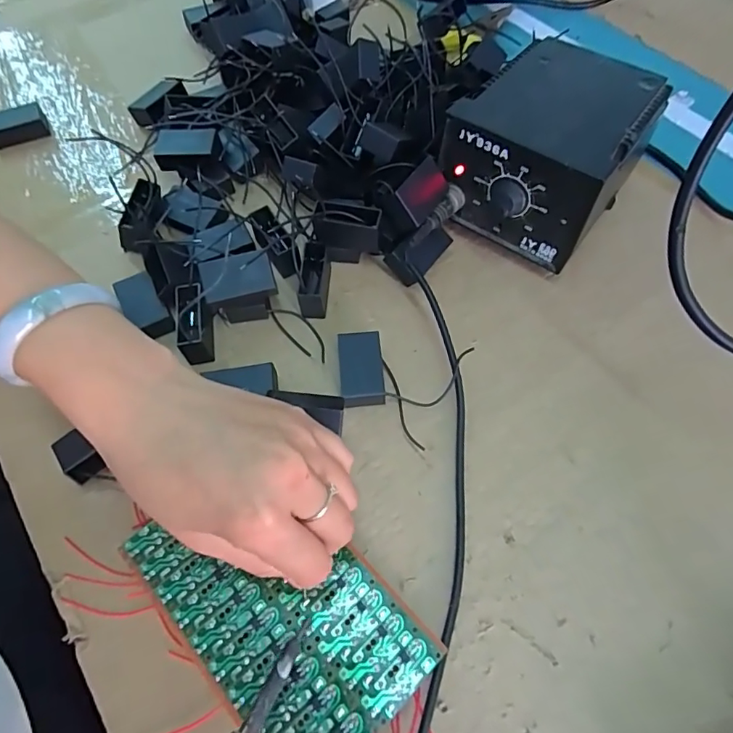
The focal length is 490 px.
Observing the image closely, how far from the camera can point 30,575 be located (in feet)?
1.806

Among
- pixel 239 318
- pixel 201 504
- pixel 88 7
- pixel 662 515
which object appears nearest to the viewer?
pixel 201 504

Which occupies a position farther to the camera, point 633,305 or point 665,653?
point 633,305

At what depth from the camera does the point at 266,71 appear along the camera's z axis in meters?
0.422

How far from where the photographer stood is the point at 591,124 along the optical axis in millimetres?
311

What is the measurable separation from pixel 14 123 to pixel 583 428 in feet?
1.768

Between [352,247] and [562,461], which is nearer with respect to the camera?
[562,461]

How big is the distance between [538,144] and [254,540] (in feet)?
0.910

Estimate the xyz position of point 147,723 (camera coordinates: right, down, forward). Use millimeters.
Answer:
(-110, 179, 245)

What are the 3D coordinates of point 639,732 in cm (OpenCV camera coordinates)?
(13.5, 18.1, 24.1)

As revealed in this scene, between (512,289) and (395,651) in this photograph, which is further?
(512,289)

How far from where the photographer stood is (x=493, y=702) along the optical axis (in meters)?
0.248

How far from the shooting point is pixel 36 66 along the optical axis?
506mm

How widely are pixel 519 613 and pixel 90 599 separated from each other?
9.31 inches

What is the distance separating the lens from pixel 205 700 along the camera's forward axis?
0.248 metres

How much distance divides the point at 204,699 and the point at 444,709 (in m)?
0.122

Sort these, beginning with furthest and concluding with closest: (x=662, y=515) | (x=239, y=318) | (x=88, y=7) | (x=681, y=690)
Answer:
(x=88, y=7), (x=239, y=318), (x=662, y=515), (x=681, y=690)

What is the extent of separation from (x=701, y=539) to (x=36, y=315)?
0.365 m

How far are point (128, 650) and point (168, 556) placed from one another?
0.170 feet

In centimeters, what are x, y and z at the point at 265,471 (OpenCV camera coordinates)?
(-4.0, 4.2, 19.5)

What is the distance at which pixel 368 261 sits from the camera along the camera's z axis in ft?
1.238

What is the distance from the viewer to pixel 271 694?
0.217m

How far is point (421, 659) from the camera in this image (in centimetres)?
24.7
